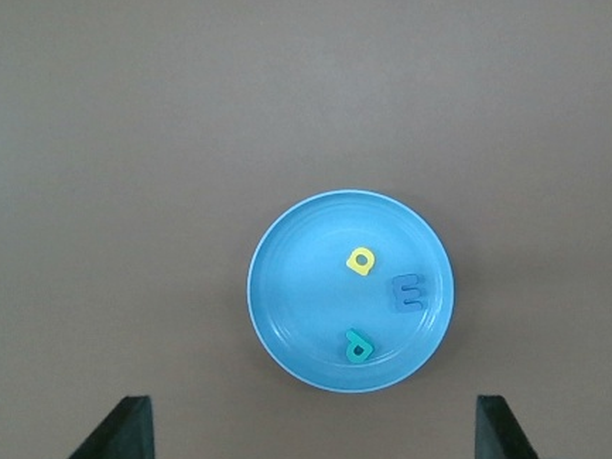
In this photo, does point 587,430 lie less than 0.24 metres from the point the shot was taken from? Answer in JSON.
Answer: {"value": false}
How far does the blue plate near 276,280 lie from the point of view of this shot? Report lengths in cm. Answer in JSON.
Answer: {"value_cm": 54.7}
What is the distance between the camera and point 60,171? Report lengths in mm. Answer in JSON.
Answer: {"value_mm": 567}
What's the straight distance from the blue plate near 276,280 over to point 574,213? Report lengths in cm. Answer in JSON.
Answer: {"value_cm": 30.0}
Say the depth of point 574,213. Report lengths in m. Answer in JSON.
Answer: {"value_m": 0.517}
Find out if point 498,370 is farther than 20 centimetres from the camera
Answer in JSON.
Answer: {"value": true}
